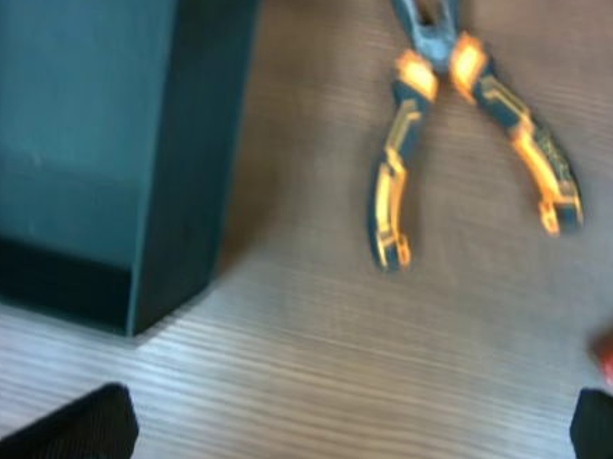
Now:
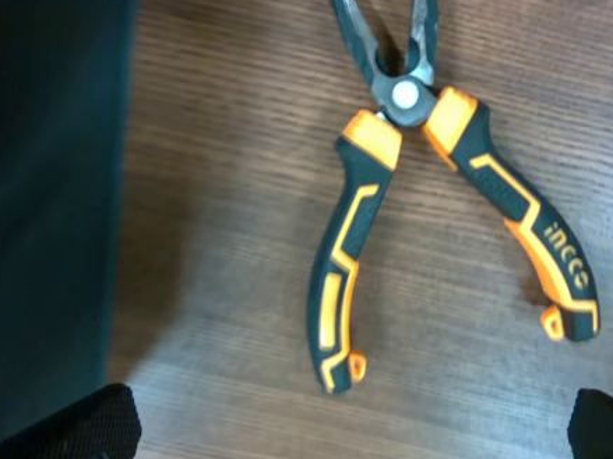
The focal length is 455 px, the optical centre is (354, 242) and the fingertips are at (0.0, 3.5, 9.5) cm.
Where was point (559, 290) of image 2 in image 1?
[551, 188]
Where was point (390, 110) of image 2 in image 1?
[427, 59]
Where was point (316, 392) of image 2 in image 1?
[372, 282]
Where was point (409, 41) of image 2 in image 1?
[437, 4]
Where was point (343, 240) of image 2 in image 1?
[395, 144]
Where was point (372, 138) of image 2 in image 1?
[414, 75]
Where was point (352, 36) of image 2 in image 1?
[398, 1]
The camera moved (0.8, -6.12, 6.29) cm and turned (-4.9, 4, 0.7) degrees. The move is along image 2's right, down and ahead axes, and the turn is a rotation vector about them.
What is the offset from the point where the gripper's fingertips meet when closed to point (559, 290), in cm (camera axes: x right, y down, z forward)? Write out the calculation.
In image 1: (551, 188)
Lens distortion: small
With the camera's turn undone = (551, 188) rotated by (4.9, -4, -0.7) degrees = (516, 148)
Shift in y = 148 - 290 = -142 px
Pixels from centre = 148 - 242 = -94 px
Depth = (focal length · move down - pixels from centre · move ahead) / shift = (455 · (-6.12) - (-94) · 6.29) / (-142) = (-2784.6 - (-591.26)) / (-142) = -2193.34 / (-142) = 15.4 cm
Right of the camera = (x - centre x) · depth / focal length = (559 - 354) · 15.4 / 455 = 6.9 cm
Down from the camera = (y - centre y) · depth / focal length = (290 - 242) · 15.4 / 455 = 1.6 cm
Offset = (right, down, depth) - fingertips = (6.9, 1.6, 15.4) - (0.0, 3.5, 9.5) = (6.9, -1.9, 5.9) cm
Would closing now pinch that exact spot? no
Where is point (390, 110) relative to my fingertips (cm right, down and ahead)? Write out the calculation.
In image 1: (427, 59)
Lens distortion: small
With the camera's turn undone = (427, 59) rotated by (4.9, -4, -0.7) degrees = (394, 13)
Shift in y = 13 - 110 = -97 px
Pixels from centre = 13 - 242 = -229 px
Depth = (focal length · move down - pixels from centre · move ahead) / shift = (455 · (-6.12) - (-229) · 6.29) / (-97) = (-2784.6 - (-1440.41)) / (-97) = -1344.19 / (-97) = 13.9 cm
Right of the camera = (x - centre x) · depth / focal length = (390 - 354) · 13.9 / 455 = 1.1 cm
Down from the camera = (y - centre y) · depth / focal length = (110 - 242) · 13.9 / 455 = -4.0 cm
Offset = (right, down, depth) - fingertips = (1.1, -4.0, 13.9) - (0.0, 3.5, 9.5) = (1.1, -7.5, 4.4) cm
Would closing now pinch that exact spot? no
